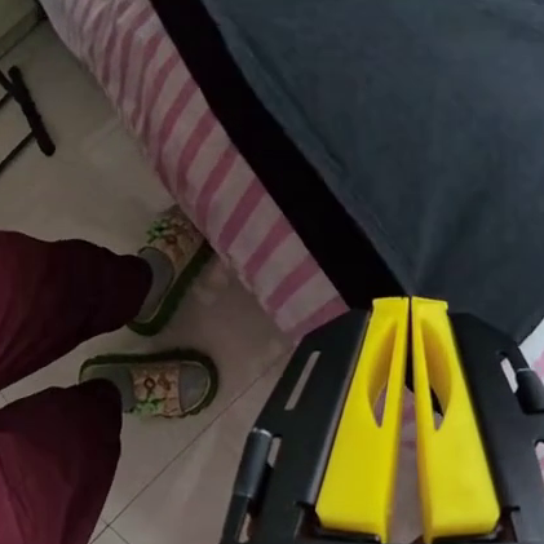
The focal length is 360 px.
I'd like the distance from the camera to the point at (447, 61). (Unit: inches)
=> Its depth is about 11.3 in.
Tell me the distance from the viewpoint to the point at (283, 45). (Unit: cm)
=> Close to 28.7 cm.
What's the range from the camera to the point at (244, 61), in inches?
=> 11.3 in from the camera.
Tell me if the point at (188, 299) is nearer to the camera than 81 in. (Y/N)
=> Y.
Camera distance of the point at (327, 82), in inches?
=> Close to 11.1 in.
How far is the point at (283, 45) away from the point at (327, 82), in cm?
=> Estimated: 5.3 cm.
